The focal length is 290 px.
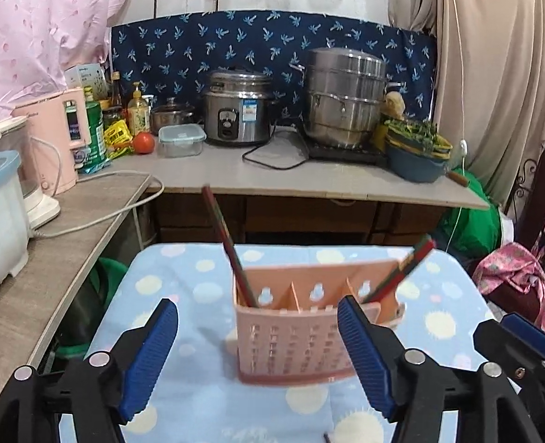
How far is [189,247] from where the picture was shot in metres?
0.547

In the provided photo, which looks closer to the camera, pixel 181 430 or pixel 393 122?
pixel 181 430

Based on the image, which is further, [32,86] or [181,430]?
[32,86]

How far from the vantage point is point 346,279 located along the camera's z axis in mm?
313

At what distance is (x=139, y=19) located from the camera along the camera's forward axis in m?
0.971

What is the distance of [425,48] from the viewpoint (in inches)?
38.97

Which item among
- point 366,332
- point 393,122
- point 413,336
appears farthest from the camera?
point 393,122

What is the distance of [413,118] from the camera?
42.83 inches

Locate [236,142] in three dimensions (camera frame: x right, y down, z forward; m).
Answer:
(-0.122, -0.267, 0.947)

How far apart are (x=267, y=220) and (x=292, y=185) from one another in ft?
0.567

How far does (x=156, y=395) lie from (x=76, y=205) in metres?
0.451

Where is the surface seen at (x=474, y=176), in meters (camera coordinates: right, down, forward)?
(1.073, -0.237, 1.236)

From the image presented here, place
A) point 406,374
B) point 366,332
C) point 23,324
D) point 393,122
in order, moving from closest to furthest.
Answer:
point 406,374, point 366,332, point 23,324, point 393,122

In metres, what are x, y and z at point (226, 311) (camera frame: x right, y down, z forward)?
(-0.068, 0.136, 0.417)

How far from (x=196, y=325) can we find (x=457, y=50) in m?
1.348

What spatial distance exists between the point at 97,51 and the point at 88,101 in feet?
1.422

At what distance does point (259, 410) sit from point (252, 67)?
3.835 ft

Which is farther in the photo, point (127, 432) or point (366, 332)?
point (127, 432)

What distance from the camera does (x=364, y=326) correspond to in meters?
0.093

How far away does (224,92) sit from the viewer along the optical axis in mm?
870

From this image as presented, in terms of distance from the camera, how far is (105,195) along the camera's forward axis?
22.42 inches

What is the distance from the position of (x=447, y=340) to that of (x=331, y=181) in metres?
0.526

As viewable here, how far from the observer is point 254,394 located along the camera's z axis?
0.989 ft
